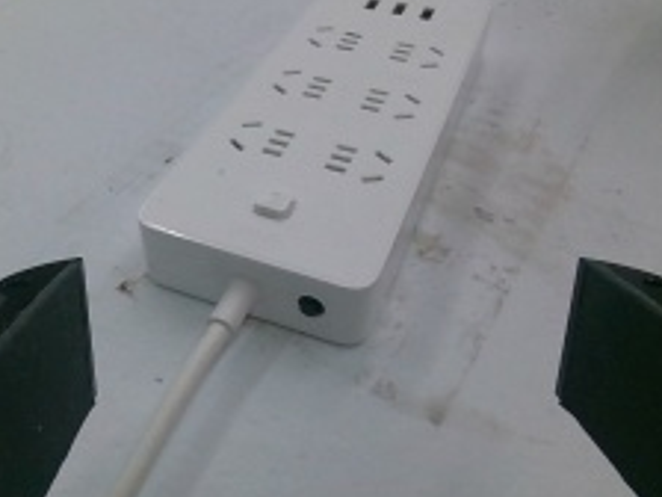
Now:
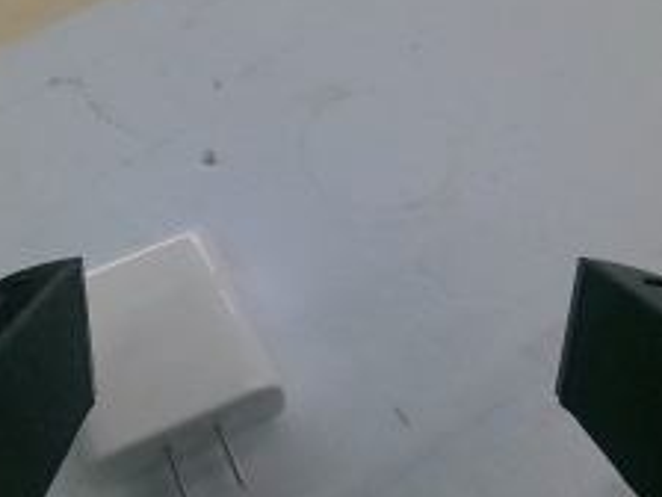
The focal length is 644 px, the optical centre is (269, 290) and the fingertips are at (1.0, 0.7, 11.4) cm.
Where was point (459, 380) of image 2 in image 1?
[17, 247]
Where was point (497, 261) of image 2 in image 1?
[38, 184]
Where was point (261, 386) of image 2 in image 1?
out of view
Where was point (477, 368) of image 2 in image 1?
[28, 239]
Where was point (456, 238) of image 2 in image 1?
[11, 180]
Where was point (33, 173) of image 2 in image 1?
out of view
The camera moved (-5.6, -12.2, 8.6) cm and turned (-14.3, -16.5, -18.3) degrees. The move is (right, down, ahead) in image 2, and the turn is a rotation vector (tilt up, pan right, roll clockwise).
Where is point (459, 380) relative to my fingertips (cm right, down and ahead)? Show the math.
Match in image 1: (17, 247)
Lens distortion: small
Corrected for the turn = (17, 247) rotated by (14.3, 16.5, 18.3) degrees = (255, 40)
Shift in y = 40 - 380 = -340 px
Pixels from centre = 40 - 290 = -250 px
Depth = (focal length · move down - pixels from centre · move ahead) / shift = (644 · (-12.2) - (-250) · 8.6) / (-340) = (-7856.8 - (-2150)) / (-340) = -5706.8 / (-340) = 16.8 cm
Right of the camera = (x - centre x) · depth / focal length = (459 - 269) · 16.8 / 644 = 5.0 cm
Down from the camera = (y - centre y) · depth / focal length = (380 - 290) · 16.8 / 644 = 2.3 cm
Offset = (right, down, depth) - fingertips = (5.0, 2.3, 16.8) - (1.0, 0.7, 11.4) = (4.0, 1.6, 5.4) cm
Would closing now pinch that exact spot? no
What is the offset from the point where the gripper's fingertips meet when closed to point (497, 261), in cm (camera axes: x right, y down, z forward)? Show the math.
Match in image 1: (38, 184)
Lens distortion: small
Corrected for the turn = (38, 184) rotated by (14.3, 16.5, 18.3) degrees = (291, -22)
Shift in y = -22 - 261 = -283 px
Pixels from centre = -22 - 290 = -312 px
Depth = (focal length · move down - pixels from centre · move ahead) / shift = (644 · (-12.2) - (-312) · 8.6) / (-283) = (-7856.8 - (-2683.2)) / (-283) = -5173.6 / (-283) = 18.3 cm
Right of the camera = (x - centre x) · depth / focal length = (497 - 269) · 18.3 / 644 = 6.5 cm
Down from the camera = (y - centre y) · depth / focal length = (261 - 290) · 18.3 / 644 = -0.8 cm
Offset = (right, down, depth) - fingertips = (6.5, -0.8, 18.3) - (1.0, 0.7, 11.4) = (5.5, -1.5, 6.9) cm
Would closing now pinch that exact spot? no
